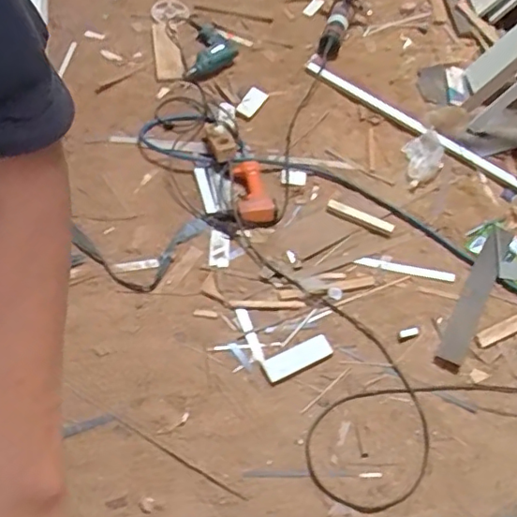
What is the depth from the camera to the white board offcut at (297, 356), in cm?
136.1
